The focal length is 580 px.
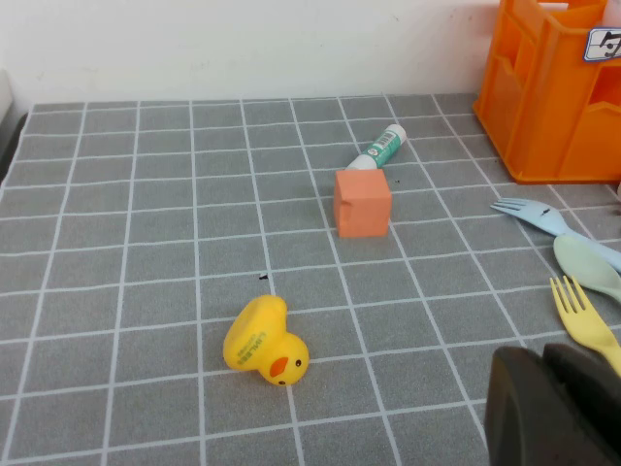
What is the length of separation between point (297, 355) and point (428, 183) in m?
0.237

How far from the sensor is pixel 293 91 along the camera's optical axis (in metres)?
0.621

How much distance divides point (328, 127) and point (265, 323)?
0.298 meters

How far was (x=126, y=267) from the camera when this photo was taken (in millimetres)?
417

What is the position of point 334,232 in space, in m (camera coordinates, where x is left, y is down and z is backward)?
(-0.021, -0.007, -0.450)

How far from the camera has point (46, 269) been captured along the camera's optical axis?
16.29 inches

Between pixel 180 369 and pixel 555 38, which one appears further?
pixel 555 38

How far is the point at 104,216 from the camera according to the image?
0.460 m

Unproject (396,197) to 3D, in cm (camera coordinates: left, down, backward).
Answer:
(-7.4, -3.7, -48.8)

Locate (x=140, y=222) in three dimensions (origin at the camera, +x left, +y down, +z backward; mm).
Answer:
(129, -14, -456)

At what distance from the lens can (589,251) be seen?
425 mm

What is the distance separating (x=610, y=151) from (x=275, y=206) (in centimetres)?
27.8

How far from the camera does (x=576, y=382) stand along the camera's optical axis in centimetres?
9.5

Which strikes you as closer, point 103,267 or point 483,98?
point 103,267

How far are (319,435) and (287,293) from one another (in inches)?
4.27

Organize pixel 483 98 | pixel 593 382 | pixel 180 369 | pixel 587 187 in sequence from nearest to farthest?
pixel 593 382
pixel 180 369
pixel 587 187
pixel 483 98

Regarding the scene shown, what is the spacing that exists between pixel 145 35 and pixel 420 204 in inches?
12.35

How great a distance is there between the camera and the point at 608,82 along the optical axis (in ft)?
1.480

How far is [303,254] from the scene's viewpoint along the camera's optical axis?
0.430m

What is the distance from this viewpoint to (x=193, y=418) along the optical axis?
0.324m

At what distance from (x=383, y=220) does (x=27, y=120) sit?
0.369m

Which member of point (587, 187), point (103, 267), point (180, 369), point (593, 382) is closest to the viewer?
point (593, 382)

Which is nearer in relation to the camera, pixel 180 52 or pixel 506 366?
pixel 506 366
